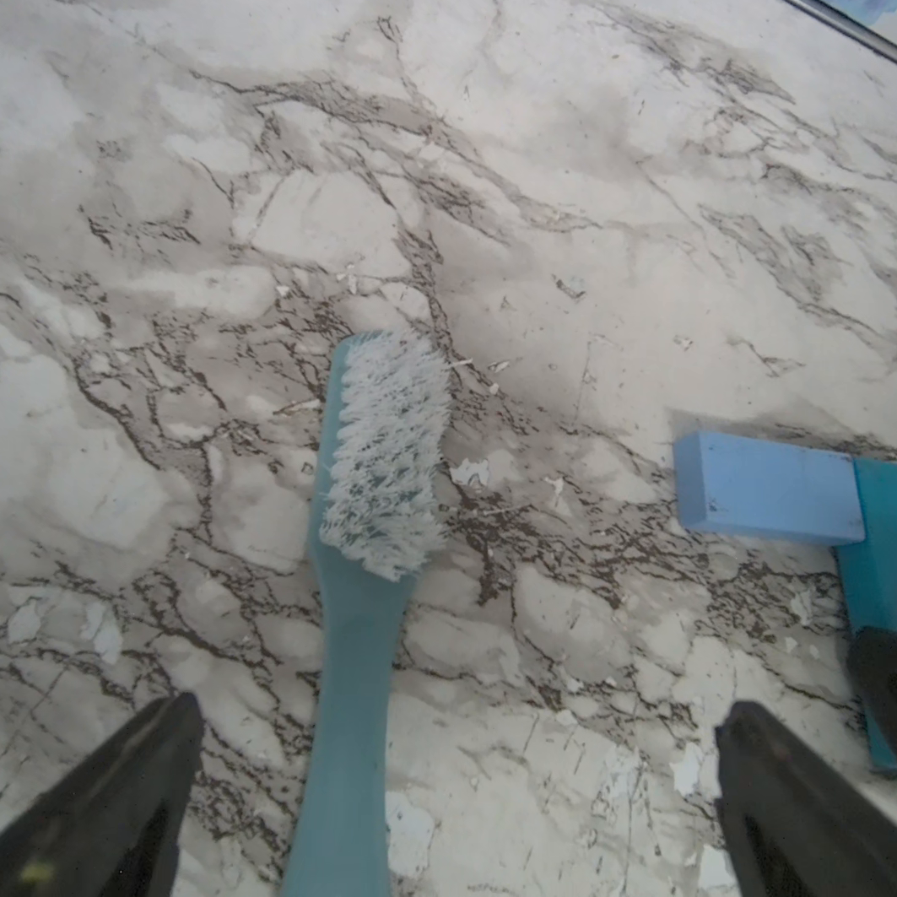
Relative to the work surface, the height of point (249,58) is 0 cm.
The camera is 17 cm above the work surface.
